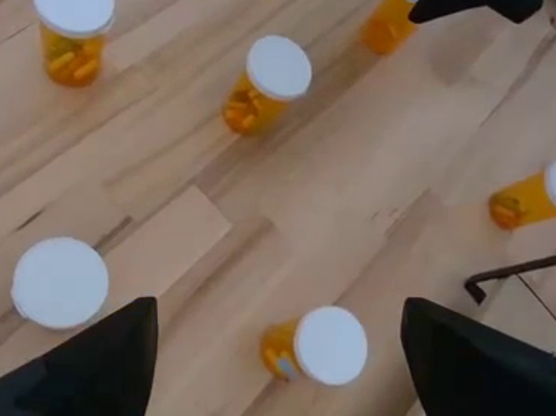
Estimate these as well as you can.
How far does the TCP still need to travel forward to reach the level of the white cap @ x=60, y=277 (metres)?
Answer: Estimated 0.120 m.
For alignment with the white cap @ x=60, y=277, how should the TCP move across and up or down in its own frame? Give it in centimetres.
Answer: Move the gripper 10.1 cm left and 4.3 cm down.
